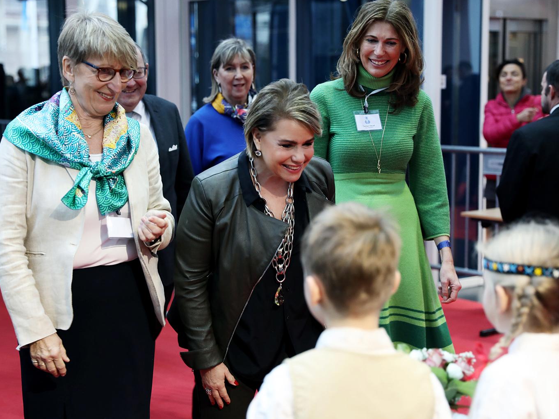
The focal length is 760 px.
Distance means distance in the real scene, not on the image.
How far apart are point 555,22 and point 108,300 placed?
22.5ft

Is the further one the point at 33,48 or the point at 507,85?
the point at 33,48

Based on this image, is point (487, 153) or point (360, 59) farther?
point (487, 153)

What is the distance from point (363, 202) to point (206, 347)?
2.72 feet

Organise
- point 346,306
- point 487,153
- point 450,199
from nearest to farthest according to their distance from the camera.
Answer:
point 346,306 → point 487,153 → point 450,199

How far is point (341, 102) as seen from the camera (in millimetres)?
2786

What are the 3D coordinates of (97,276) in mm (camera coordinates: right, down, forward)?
(-535, 199, 2240)

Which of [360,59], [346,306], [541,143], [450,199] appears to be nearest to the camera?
[346,306]

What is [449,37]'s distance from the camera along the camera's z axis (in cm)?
664

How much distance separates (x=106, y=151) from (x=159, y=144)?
1014 mm

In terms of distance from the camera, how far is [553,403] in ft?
4.82

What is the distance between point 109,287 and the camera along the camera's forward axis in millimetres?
2261

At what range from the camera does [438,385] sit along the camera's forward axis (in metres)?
1.48

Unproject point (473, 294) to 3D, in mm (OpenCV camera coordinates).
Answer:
(1613, 708, 6381)

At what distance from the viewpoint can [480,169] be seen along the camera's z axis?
669cm

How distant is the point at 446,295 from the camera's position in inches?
110

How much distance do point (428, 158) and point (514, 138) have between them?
37.5 inches

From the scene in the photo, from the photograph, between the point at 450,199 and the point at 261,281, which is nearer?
the point at 261,281

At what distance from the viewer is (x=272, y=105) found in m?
2.16

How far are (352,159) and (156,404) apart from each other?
188 cm

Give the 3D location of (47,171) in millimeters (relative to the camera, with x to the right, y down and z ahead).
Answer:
(-659, -109, 2162)

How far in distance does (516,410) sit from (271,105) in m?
1.10

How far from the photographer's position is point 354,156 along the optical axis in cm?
273
